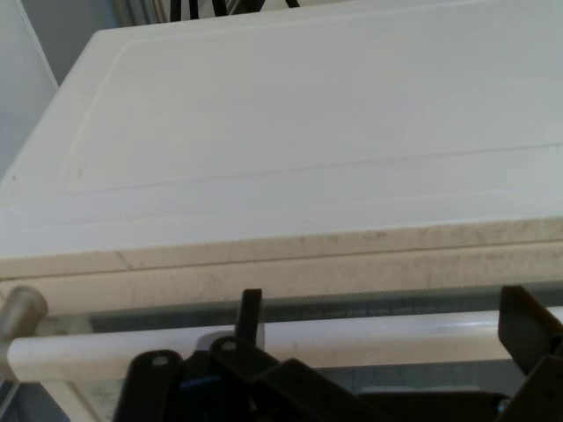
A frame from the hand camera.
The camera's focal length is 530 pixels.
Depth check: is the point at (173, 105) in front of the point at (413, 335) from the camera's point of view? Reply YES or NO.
NO
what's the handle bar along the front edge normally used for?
pushing or pulling
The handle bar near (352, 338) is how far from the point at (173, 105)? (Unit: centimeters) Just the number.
22.8
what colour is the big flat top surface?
it's white.
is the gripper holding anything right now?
no, its fingers are open and it doesn't look like it's holding anything.
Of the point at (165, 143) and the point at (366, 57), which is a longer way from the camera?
point at (366, 57)
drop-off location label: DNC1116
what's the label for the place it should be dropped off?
DNC1116
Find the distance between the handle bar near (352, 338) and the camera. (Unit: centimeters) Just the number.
24.5
